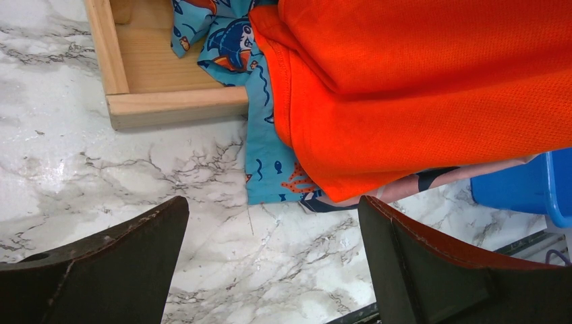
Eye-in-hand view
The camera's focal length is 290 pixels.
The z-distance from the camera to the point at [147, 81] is 10.9 in.
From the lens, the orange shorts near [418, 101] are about 8.8 in away.
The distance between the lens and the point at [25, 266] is 2.5 in.
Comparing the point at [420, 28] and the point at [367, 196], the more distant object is the point at [420, 28].
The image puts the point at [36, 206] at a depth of 9.0 in.
